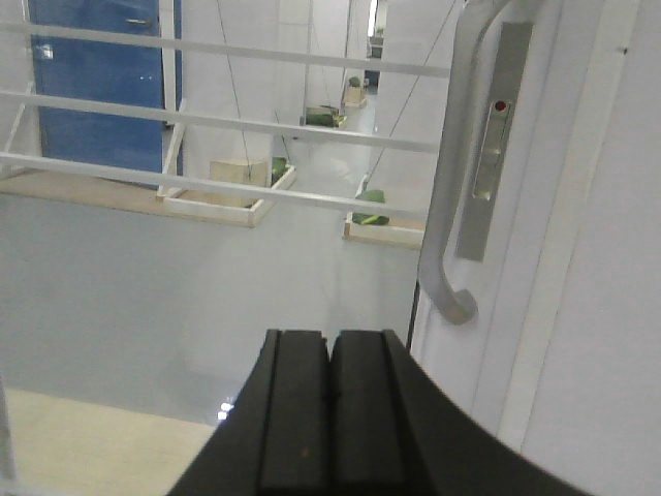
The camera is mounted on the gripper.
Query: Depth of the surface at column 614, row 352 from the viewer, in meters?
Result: 0.526
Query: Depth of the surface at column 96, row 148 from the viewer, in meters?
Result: 0.543
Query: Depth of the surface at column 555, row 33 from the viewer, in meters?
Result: 0.432
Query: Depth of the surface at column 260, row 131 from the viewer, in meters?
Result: 0.502
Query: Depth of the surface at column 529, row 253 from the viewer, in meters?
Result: 0.495
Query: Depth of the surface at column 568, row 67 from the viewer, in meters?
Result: 0.438
